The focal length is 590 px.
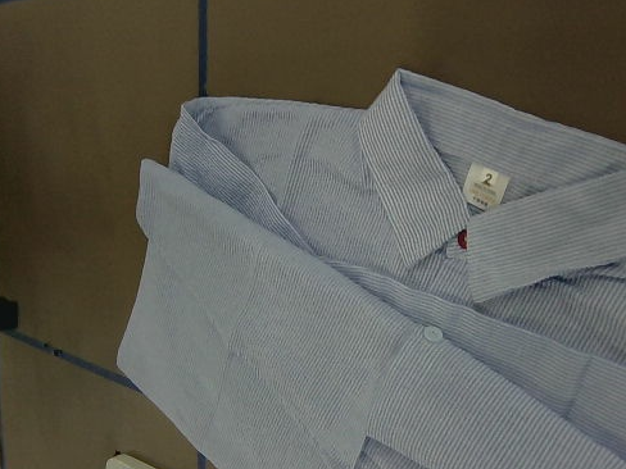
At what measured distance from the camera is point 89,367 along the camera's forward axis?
526mm

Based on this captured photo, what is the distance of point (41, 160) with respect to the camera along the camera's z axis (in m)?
0.54

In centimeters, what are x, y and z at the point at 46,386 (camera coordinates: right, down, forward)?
(-25.6, 14.6, 56.9)

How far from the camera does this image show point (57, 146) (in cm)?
51.7

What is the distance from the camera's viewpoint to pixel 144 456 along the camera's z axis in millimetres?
482

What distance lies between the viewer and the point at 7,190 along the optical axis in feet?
1.90

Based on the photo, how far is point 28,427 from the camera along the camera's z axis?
0.60m

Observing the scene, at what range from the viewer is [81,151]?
0.49 m

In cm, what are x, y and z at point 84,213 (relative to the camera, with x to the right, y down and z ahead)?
(-19.3, -1.8, 50.4)

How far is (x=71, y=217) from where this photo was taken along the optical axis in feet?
1.70

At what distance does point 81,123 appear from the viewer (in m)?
0.49

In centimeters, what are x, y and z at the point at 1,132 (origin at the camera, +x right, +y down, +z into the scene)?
(-29.6, -9.7, 57.1)
